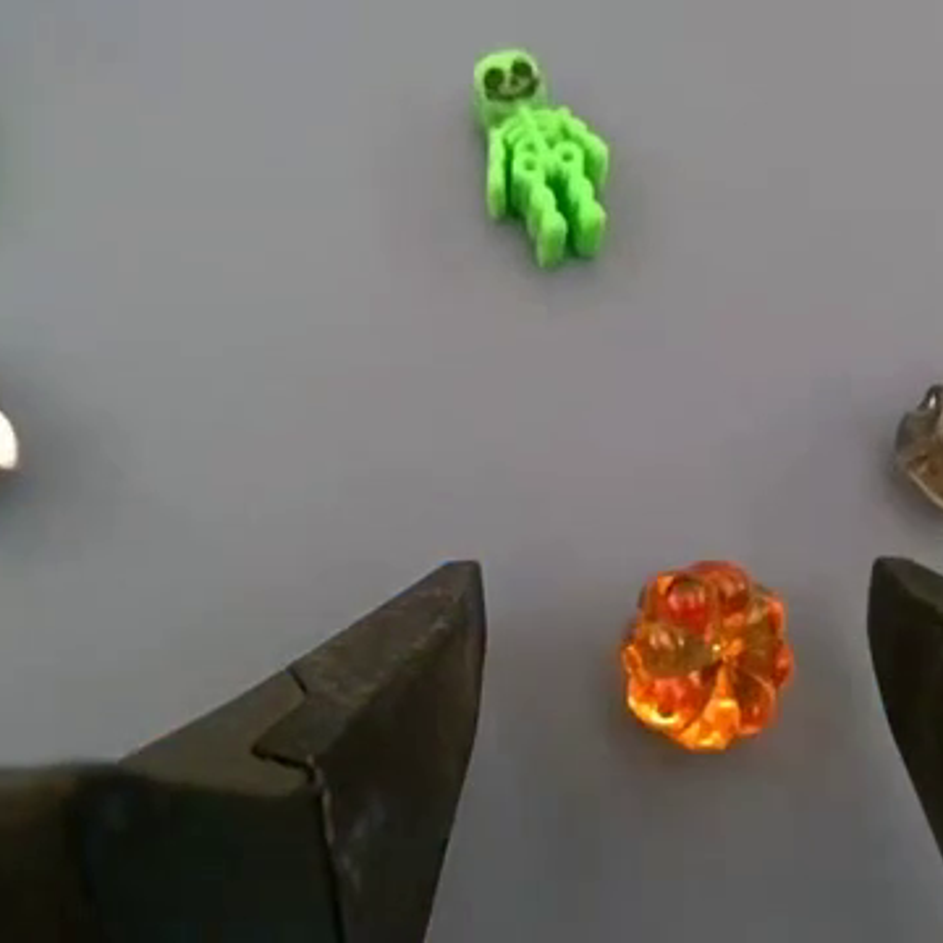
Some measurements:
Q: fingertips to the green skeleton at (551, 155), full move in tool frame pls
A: Left: 0.6 in; up: 2.2 in; forward: 1.7 in
